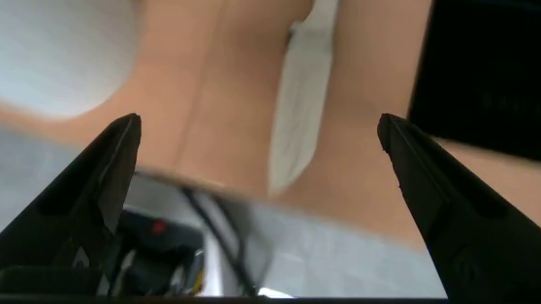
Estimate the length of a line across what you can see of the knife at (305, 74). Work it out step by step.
Actual size ~ 4.5 cm
Endpoints: (282, 70), (329, 79)
Size in pixels = sqrt((329 - 282)**2 + (79 - 70)**2) = 48 px
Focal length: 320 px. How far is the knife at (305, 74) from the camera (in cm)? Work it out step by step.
Depth = focal length * actual size / size in pixels = 320 * 4.5 / 48 = 30.0 cm
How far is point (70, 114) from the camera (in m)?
0.30
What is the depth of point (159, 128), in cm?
30.0
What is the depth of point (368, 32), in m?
0.30
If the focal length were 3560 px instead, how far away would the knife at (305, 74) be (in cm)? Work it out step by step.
Depth = focal length * actual size / size in pixels = 3560 * 4.5 / 48 = 333.8 cm
